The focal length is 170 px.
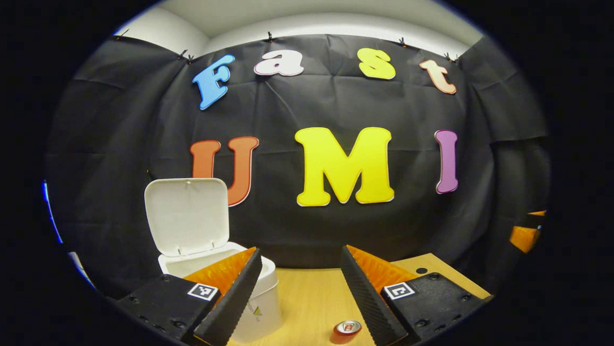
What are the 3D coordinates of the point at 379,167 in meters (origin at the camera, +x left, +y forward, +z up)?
(-0.238, 0.527, 0.023)

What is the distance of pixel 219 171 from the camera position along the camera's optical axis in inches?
22.45

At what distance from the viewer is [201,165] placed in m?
0.577

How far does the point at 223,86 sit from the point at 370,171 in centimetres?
72.1

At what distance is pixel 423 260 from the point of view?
0.498 meters

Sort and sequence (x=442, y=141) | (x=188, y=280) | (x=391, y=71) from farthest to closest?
(x=391, y=71) > (x=442, y=141) > (x=188, y=280)

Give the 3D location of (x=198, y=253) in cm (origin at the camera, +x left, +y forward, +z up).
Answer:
(23.2, 27.4, -19.4)

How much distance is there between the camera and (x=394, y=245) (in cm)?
52.3

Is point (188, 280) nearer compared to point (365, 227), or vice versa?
point (188, 280)

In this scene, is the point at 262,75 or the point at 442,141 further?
the point at 262,75

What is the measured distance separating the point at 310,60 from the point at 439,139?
0.646m

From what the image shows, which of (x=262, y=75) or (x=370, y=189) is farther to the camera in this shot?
(x=262, y=75)

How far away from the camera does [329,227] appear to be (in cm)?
52.9

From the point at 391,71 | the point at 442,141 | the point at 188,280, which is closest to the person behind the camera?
the point at 188,280

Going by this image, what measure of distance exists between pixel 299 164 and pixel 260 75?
472 millimetres

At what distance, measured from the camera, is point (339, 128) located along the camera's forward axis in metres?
0.551

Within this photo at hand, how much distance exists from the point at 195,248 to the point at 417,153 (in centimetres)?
73.3

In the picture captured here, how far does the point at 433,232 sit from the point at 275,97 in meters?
0.861

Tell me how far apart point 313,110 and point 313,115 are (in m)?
0.022

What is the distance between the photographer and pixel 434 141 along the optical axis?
52.0 cm

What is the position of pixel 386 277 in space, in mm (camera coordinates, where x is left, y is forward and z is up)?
(-51, 81, -75)

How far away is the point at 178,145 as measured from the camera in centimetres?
58.2

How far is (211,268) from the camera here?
0.294 ft
